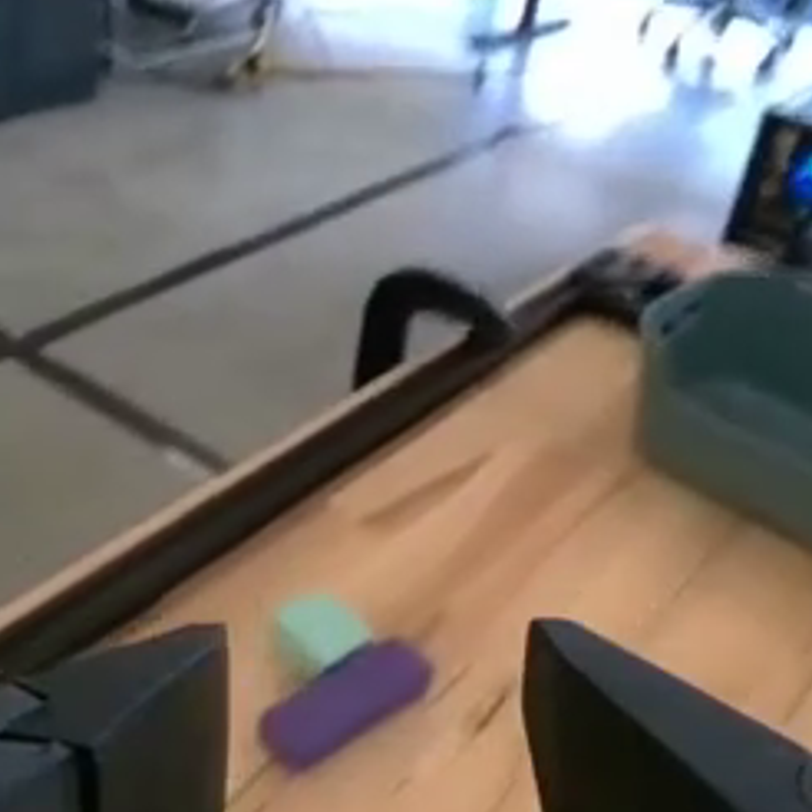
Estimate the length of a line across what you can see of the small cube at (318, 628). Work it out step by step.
Actual span: about 3.4 cm
Edge pixels: (282, 653), (348, 609)
Span in pixels = sqrt((348 - 282)^2 + (653 - 609)^2) = 79 px
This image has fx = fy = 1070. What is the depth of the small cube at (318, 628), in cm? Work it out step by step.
Distance from the camera = focal length * actual span / span in pixels = 1070 * 3.4 / 79 = 46.1 cm
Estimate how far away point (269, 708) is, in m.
0.42
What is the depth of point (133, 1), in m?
3.99
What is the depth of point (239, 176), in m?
3.12
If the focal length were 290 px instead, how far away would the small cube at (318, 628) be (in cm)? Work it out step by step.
Distance from the camera = focal length * actual span / span in pixels = 290 * 3.4 / 79 = 12.5 cm
